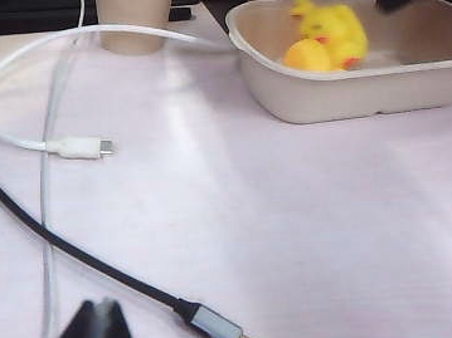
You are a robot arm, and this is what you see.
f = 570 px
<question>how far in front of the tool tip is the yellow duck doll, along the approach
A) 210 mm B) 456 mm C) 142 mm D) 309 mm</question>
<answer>D)</answer>
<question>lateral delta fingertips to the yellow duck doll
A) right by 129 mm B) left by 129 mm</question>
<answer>A)</answer>
